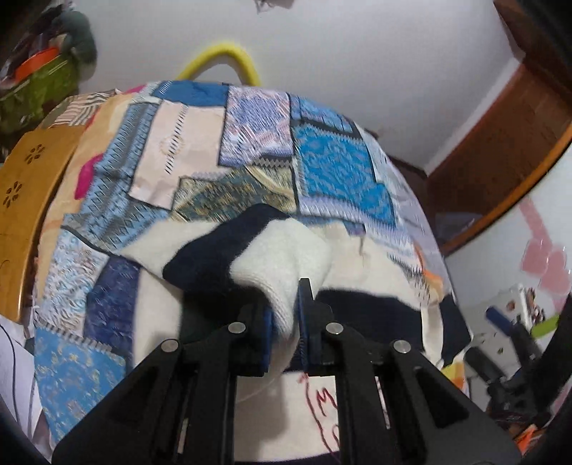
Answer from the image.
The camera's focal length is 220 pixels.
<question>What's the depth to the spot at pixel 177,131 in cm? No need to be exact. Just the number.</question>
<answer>40</answer>
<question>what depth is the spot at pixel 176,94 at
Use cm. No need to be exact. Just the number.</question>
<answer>44</answer>
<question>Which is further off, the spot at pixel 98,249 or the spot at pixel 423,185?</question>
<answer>spot at pixel 423,185</answer>
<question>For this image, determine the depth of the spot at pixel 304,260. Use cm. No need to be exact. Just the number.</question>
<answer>14</answer>
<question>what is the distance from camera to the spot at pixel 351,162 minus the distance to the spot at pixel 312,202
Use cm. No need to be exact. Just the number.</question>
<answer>17</answer>
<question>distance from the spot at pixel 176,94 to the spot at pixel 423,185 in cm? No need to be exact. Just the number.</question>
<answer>227</answer>
